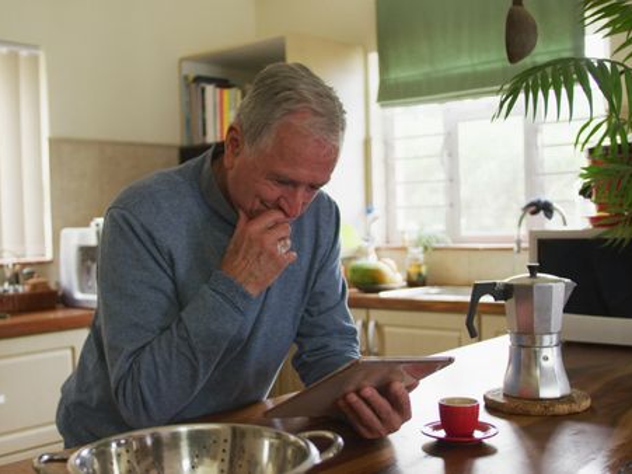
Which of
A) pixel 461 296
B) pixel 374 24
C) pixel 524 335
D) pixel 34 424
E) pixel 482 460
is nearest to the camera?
pixel 482 460

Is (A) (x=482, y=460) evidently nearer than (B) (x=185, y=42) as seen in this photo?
Yes

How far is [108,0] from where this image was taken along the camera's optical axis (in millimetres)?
3798

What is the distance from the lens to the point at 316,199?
1.61 meters

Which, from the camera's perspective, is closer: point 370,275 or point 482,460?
point 482,460

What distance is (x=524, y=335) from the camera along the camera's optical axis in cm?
146

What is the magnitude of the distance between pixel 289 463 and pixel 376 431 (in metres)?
0.35

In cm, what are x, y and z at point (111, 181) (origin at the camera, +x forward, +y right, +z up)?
(382, -94, 26)

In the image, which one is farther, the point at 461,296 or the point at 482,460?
the point at 461,296

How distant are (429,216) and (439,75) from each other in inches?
26.7

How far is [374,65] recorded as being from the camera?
13.2 ft

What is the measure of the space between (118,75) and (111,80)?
0.16ft

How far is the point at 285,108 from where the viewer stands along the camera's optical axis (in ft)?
4.15

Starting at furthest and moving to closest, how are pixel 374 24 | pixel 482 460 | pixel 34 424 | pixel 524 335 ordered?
pixel 374 24, pixel 34 424, pixel 524 335, pixel 482 460

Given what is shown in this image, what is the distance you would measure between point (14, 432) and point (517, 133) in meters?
2.37

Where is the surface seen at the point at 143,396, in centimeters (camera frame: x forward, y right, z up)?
(123, -25, -23)

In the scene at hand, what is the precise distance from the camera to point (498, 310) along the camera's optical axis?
2891 millimetres

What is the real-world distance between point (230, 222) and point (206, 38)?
299cm

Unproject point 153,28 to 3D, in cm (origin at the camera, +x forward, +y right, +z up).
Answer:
(399, -78, 100)

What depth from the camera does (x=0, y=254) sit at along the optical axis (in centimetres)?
344

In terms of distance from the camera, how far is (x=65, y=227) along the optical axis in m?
3.64

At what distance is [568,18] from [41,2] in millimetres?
2170

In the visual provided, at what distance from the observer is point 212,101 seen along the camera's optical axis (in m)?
4.02
